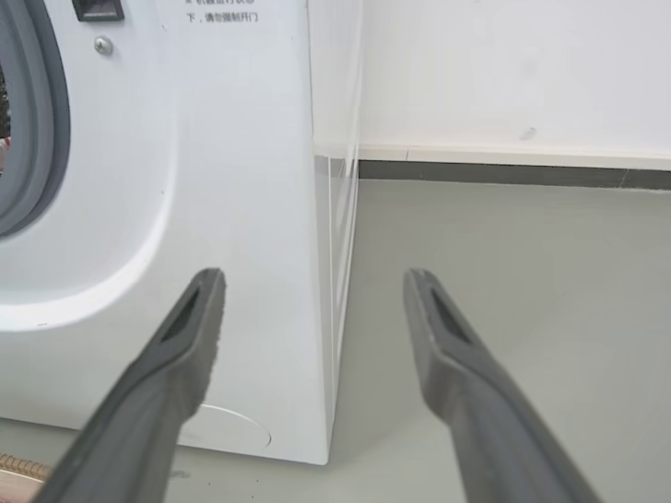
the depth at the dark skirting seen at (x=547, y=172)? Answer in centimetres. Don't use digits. eighty-six centimetres
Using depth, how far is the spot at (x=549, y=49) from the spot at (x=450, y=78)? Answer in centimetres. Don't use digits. fifteen centimetres
